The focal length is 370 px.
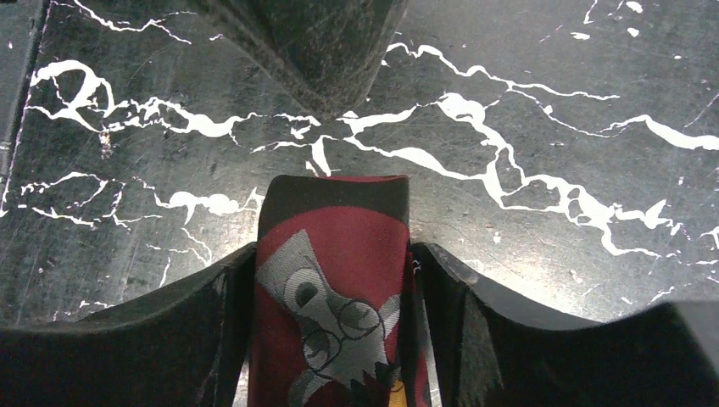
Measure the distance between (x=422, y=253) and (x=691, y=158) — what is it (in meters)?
0.13

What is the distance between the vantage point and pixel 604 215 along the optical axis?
0.16 meters

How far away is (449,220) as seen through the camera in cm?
15.6

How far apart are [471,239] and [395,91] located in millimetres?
72

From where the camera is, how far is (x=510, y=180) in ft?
0.52

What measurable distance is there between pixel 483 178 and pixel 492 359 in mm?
98

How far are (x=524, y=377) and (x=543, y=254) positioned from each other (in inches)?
4.28

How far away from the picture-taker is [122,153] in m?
0.16

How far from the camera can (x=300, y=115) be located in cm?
15.8

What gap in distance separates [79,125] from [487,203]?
0.584ft

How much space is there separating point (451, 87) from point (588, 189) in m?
0.07

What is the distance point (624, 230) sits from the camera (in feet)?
0.52

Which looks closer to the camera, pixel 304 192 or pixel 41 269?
pixel 304 192

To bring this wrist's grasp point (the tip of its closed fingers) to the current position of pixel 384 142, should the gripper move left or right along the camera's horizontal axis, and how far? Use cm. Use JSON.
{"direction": "right", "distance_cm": 1.8}

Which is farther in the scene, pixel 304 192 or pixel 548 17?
pixel 548 17

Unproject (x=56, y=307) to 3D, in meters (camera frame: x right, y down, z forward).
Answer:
(-0.126, 0.042, 0.151)

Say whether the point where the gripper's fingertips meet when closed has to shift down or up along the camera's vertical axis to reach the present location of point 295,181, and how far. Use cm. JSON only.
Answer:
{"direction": "up", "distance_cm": 2.6}

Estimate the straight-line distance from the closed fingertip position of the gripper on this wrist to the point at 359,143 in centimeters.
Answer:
4.6

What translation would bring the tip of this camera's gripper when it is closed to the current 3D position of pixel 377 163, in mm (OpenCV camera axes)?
(15, -36, 8)

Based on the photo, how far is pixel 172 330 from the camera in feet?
0.25

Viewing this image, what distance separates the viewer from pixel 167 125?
0.514 feet

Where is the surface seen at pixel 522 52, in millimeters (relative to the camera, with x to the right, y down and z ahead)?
(72, -68, 161)

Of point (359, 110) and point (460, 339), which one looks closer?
point (460, 339)

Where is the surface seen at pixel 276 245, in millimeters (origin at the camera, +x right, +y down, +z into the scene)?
(-24, 11, 105)

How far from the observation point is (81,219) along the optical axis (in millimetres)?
154
